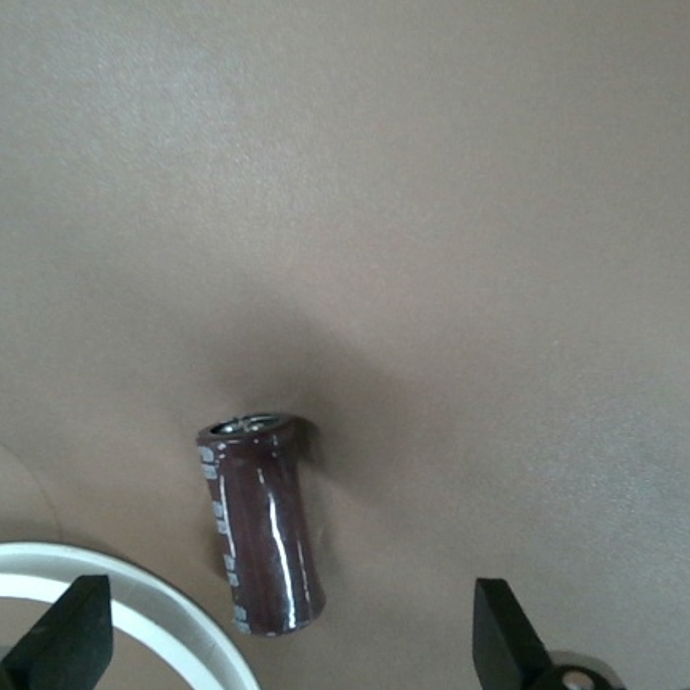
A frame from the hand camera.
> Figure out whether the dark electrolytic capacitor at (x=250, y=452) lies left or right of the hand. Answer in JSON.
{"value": "left"}
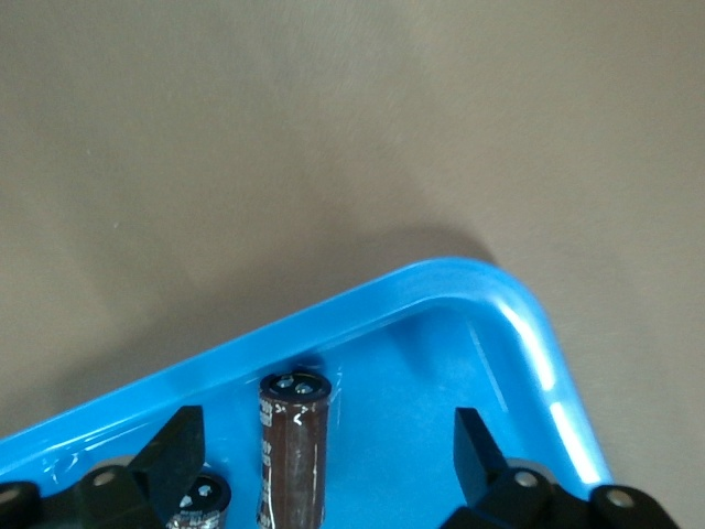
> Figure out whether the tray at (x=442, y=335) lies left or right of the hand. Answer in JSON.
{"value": "right"}
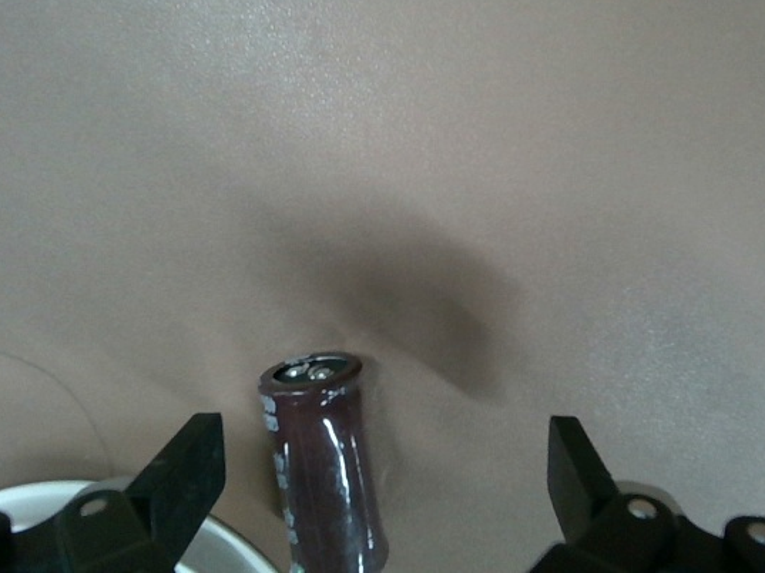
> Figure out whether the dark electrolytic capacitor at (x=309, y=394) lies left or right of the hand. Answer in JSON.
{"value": "left"}
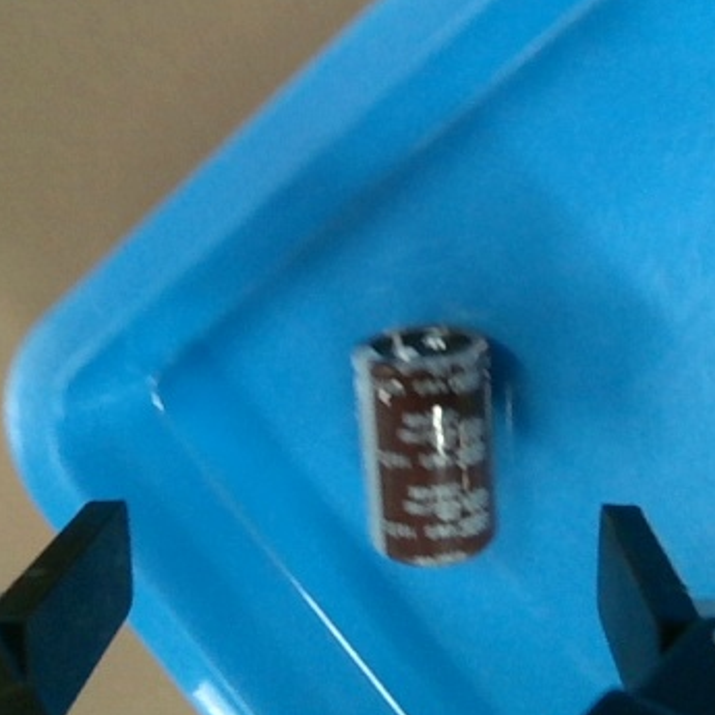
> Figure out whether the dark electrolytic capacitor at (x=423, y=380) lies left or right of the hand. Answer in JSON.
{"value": "right"}
